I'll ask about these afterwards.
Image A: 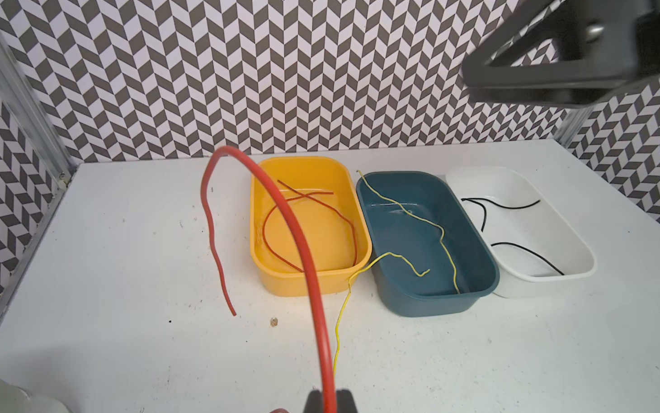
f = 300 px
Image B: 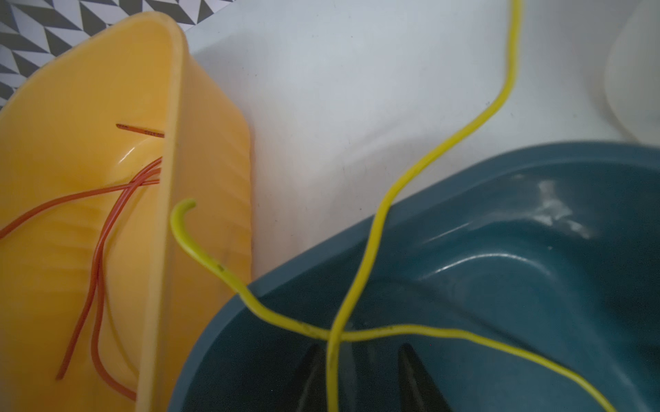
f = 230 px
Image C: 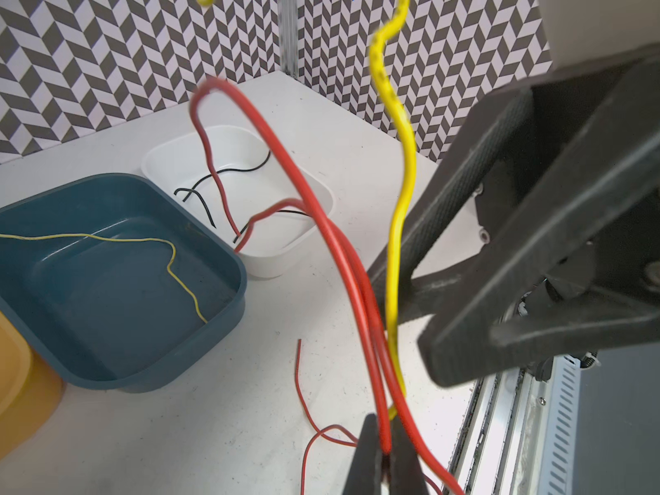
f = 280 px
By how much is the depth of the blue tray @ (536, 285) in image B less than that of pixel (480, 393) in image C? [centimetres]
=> 22.7 centimeters
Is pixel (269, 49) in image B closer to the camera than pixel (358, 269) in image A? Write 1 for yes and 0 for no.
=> 1
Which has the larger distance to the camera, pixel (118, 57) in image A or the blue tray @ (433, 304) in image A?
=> pixel (118, 57) in image A
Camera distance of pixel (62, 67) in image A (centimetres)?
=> roughly 52.2 centimeters
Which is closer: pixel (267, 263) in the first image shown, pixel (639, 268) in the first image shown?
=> pixel (267, 263) in the first image shown
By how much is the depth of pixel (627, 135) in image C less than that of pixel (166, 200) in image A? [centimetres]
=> 51.3 centimeters
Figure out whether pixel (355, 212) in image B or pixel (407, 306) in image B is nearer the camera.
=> pixel (407, 306) in image B
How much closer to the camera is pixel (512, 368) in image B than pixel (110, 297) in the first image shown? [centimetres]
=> 29.5 centimeters
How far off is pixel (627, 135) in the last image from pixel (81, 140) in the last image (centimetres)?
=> roughly 72.6 centimeters
